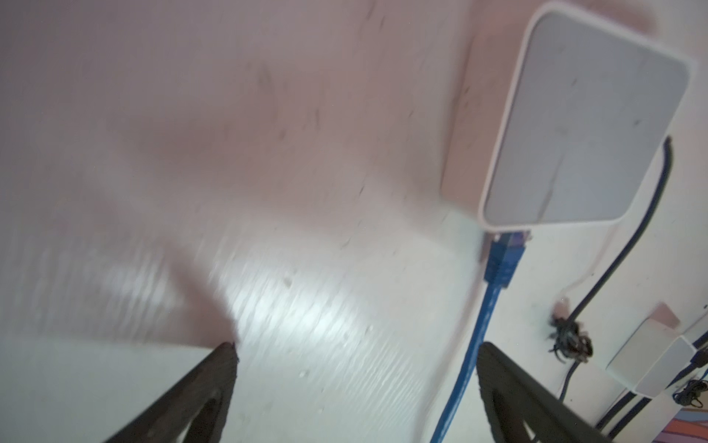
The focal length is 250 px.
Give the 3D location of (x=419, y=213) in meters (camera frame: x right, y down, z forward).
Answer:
(0.027, -0.001, 0.107)

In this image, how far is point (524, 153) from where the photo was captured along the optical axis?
92mm

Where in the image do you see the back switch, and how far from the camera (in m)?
[586, 126], 0.099 m

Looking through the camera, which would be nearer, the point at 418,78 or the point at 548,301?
the point at 418,78

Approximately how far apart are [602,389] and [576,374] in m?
0.090

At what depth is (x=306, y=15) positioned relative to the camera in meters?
0.069

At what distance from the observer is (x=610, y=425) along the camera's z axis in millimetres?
349

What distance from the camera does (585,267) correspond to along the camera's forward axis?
0.568 feet

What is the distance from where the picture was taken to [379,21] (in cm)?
7.6

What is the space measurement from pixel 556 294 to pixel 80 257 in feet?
0.799

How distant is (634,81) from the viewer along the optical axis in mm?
100

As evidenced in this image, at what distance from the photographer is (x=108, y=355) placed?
0.275 feet

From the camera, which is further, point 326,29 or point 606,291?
point 606,291

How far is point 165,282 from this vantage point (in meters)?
0.082

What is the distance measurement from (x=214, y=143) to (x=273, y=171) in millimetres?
18

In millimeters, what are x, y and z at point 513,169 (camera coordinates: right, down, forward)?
(59, -17, 92)

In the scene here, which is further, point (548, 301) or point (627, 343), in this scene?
point (627, 343)

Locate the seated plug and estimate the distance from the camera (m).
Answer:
(504,256), 0.114 m

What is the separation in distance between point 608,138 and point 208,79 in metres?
0.153
